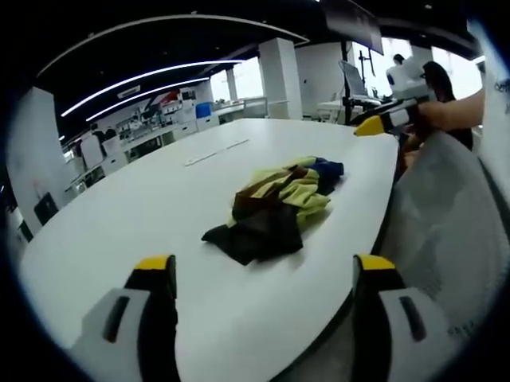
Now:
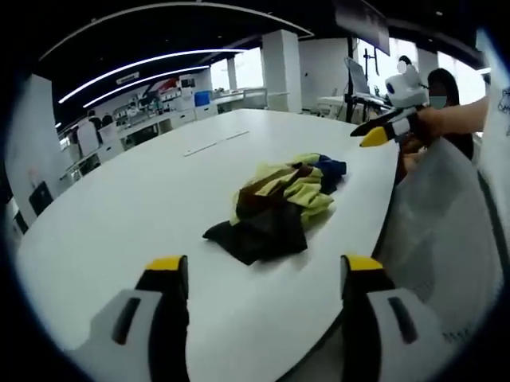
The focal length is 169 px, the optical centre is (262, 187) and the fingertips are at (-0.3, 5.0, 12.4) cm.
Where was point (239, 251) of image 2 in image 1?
[236, 252]
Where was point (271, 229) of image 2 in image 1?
[266, 230]
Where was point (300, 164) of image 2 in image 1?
[295, 166]
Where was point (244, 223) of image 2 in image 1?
[240, 224]
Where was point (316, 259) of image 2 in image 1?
[312, 258]
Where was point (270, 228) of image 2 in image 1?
[265, 228]
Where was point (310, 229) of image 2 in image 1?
[306, 229]
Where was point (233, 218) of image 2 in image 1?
[229, 221]
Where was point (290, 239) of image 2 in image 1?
[285, 239]
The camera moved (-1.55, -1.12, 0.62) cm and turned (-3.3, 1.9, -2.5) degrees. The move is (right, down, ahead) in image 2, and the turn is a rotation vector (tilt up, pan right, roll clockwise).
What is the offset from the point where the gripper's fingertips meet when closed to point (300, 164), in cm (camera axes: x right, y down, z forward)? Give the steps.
Match in image 1: (295, 166)
Lens distortion: small
Corrected for the turn = (295, 166) rotated by (3.3, -1.9, 2.5) degrees = (291, 158)
Disparity in x = 291 - 300 = -9 px, too small to triangulate
Depth by eye ≈ 30.3 cm
Right of the camera ≈ 6.9 cm
Down from the camera ≈ -4.3 cm
From the fingertips = (right, down, depth) - fingertips = (6.9, -4.3, 30.3) - (-0.3, 5.0, 12.4) = (7.2, -9.3, 17.9) cm
Between the fingers? no
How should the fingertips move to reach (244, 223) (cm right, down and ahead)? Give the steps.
Match in image 1: (240, 224)
Lens distortion: small
Corrected for the turn = (240, 224) rotated by (3.3, -1.9, 2.5) degrees = (233, 213)
Disparity in x = 233 - 244 = -11 px
Pixels from centre = 233 - 262 = -29 px
Depth = (focal length * move right - pixels from centre * move ahead) / disparity = (169 * (-1.55) - (-29) * 0.62) / (-11) = (-261.95 - (-17.98)) / (-11) = -243.97 / (-11) = 22.2 cm
Right of the camera = (x - centre x) * depth / focal length = (244 - 262) * 22.2 / 169 = -2.4 cm
Down from the camera = (y - centre y) * depth / focal length = (223 - 187) * 22.2 / 169 = 4.7 cm
From the fingertips = (right, down, depth) - fingertips = (-2.4, 4.7, 22.2) - (-0.3, 5.0, 12.4) = (-2.1, -0.3, 9.8) cm
Between the fingers? no
